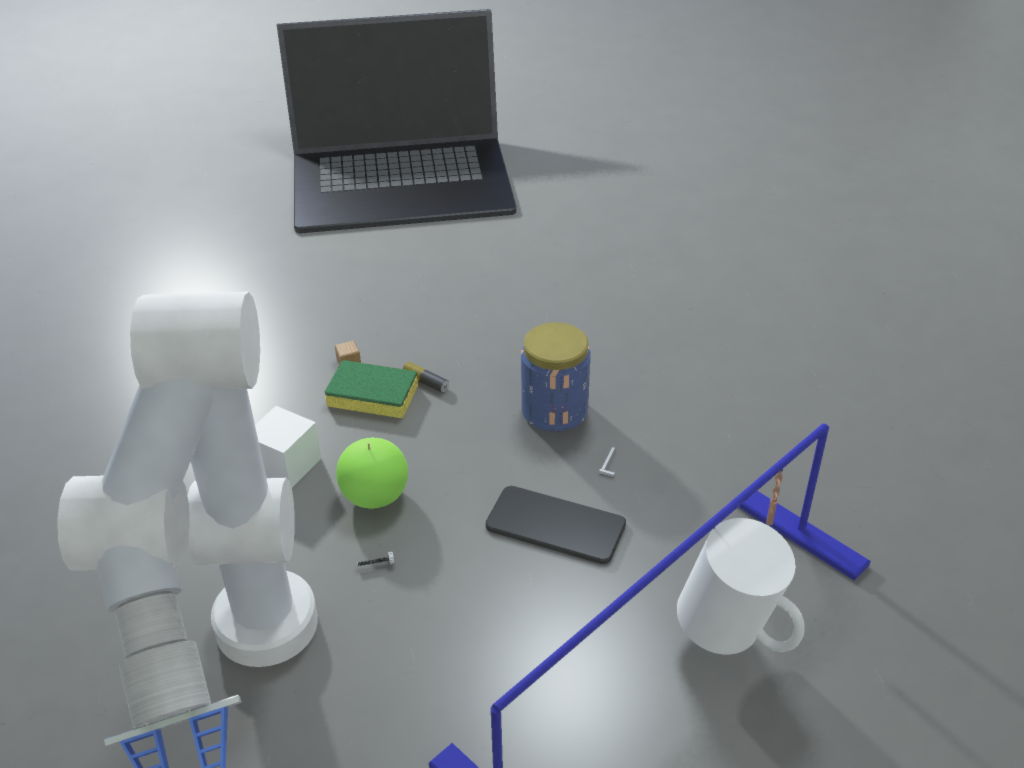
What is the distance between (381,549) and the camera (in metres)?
1.282

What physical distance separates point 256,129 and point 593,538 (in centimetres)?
112.2

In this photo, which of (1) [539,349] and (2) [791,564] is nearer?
(2) [791,564]

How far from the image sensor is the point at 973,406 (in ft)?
4.767

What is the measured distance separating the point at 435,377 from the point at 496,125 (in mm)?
656

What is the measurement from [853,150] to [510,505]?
101.7 cm

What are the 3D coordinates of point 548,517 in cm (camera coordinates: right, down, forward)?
(4.2, 15.3, 130.5)

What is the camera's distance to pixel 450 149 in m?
1.944

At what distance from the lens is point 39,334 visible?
1588mm

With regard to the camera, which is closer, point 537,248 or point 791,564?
point 791,564

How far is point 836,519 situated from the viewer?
4.294 ft

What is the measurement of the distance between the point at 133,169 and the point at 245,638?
1065 mm

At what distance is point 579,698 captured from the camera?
44.56 inches

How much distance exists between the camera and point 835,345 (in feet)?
5.085

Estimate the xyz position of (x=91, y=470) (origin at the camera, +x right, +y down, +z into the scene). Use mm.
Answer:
(-510, 105, 1383)

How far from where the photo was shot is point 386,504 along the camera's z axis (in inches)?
51.55
